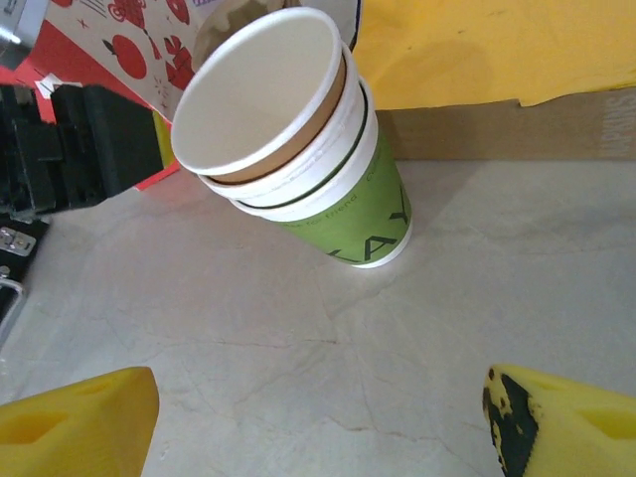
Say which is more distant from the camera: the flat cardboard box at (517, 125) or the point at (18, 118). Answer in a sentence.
The flat cardboard box at (517, 125) sits farther back.
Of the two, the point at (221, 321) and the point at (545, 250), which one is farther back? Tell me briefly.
Farther: the point at (221, 321)
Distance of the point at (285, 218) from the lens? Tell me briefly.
About 18 cm.
